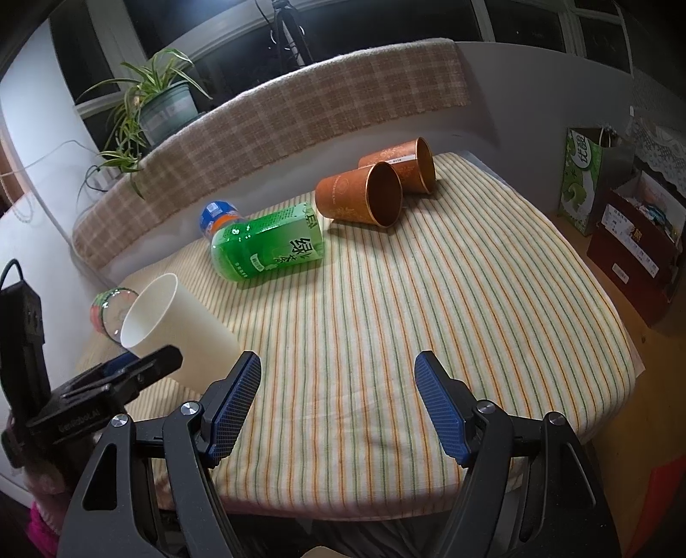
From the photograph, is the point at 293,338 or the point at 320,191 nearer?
the point at 293,338

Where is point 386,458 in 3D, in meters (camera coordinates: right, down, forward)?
(0.031, 0.110, 0.139)

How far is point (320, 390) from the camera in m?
0.19

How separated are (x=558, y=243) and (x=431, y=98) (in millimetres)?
309

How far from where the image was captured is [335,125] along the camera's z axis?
1.214 feet

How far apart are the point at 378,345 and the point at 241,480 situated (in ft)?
0.50

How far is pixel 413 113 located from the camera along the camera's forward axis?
35.7cm

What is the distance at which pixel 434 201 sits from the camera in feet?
0.96

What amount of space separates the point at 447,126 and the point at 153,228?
24.24 inches

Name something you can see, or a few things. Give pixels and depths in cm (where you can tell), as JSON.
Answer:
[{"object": "bag", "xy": [596, 180]}, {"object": "padded table", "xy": [471, 300], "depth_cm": 19.4}, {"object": "green tea bottle", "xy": [269, 249], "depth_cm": 26.0}]

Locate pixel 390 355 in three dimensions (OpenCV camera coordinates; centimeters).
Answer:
(3.9, 5.2, 18.9)

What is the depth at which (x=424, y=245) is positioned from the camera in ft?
0.82

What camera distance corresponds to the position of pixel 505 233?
22.5 cm

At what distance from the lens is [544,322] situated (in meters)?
0.16

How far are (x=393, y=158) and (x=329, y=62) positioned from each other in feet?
0.67

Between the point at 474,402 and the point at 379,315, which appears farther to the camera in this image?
the point at 379,315

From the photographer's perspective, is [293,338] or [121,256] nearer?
[293,338]

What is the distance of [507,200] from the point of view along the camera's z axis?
0.827 ft
